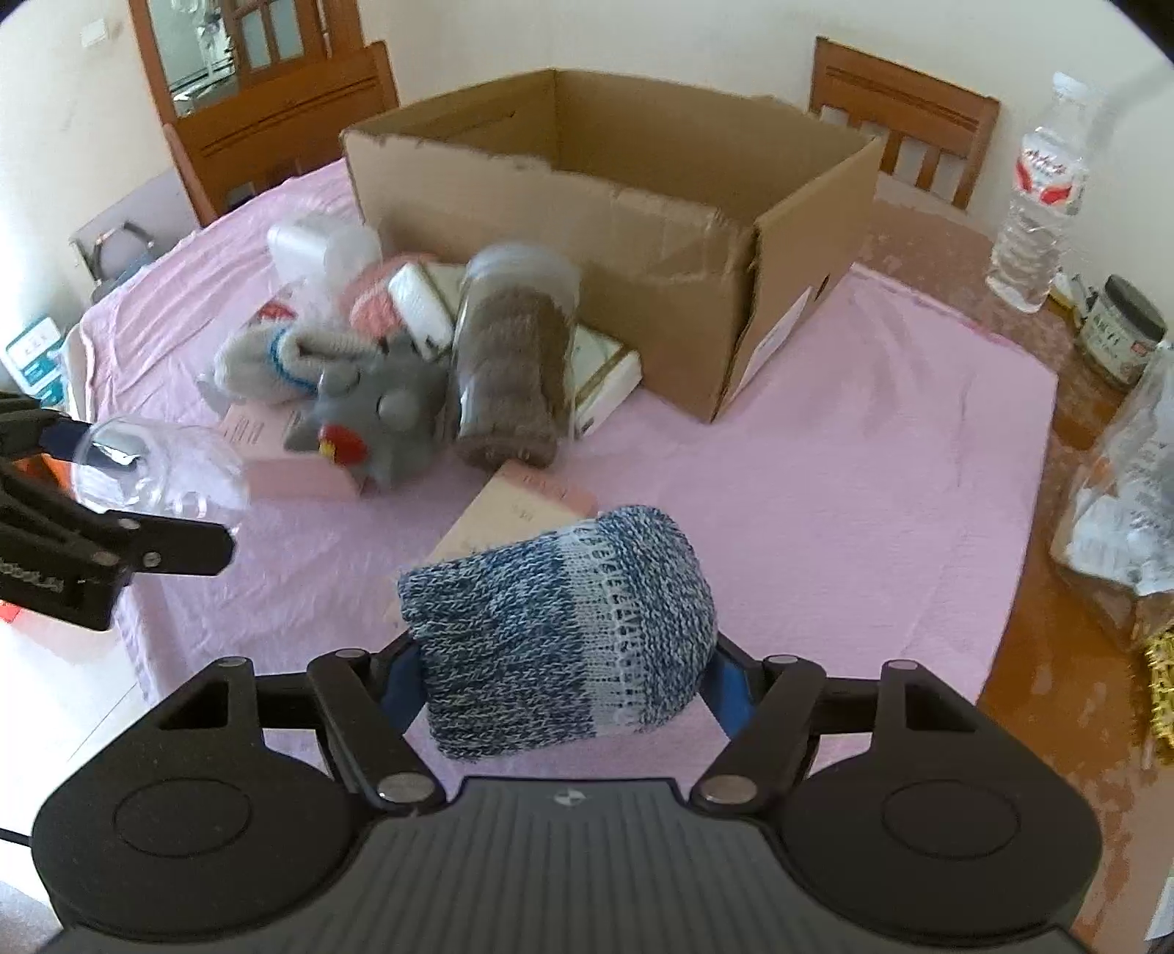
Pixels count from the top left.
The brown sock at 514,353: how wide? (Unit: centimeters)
Roughly 4.5 centimeters.
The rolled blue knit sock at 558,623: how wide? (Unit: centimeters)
Roughly 4.6 centimeters.
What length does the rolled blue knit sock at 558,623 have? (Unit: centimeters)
Roughly 6.5 centimeters.
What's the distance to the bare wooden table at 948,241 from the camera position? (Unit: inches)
Roughly 15.3 inches.
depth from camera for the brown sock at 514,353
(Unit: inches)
Roughly 8.1 inches.
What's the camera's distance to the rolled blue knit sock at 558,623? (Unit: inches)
Roughly 4.3 inches.
